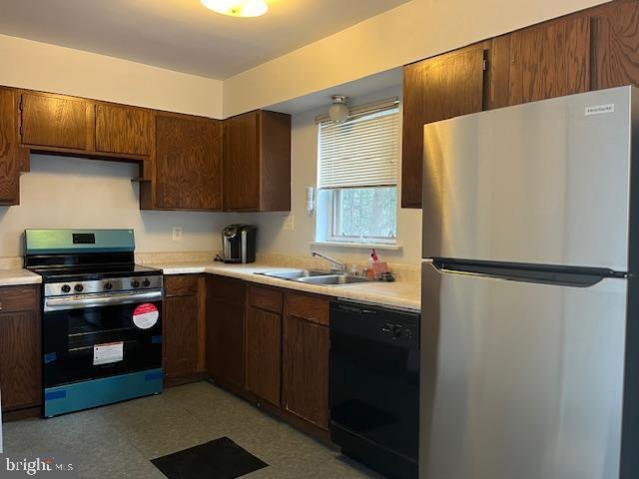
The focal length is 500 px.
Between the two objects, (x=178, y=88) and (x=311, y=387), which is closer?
(x=311, y=387)

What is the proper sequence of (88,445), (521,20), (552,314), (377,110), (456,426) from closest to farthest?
(552,314) < (456,426) < (521,20) < (88,445) < (377,110)

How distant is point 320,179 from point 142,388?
1905mm

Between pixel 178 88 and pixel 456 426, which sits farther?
pixel 178 88

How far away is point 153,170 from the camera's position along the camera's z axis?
3746 mm

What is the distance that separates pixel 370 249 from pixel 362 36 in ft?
4.23

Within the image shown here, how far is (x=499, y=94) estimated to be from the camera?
2121mm

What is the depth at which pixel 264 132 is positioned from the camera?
3723mm

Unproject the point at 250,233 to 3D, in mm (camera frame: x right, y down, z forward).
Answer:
(-572, -54, 4117)

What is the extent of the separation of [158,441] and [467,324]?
1911 millimetres

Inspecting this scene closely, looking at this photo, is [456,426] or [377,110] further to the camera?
[377,110]

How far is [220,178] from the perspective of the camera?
409 centimetres

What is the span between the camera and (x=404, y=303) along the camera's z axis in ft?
7.07

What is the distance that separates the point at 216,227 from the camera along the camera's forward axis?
4430 mm

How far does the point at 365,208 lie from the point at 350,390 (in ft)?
4.50

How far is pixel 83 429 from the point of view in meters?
2.85

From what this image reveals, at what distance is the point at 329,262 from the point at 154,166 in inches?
59.7

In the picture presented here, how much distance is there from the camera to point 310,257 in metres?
3.71

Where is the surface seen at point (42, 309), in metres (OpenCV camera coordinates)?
(-1.66, 0.42, 2.99)

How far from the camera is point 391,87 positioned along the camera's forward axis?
10.1 feet

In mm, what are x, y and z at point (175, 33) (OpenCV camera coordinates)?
(-890, -1272, 3080)

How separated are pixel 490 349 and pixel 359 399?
0.97m

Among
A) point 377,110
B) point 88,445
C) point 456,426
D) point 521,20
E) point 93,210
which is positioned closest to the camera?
point 456,426
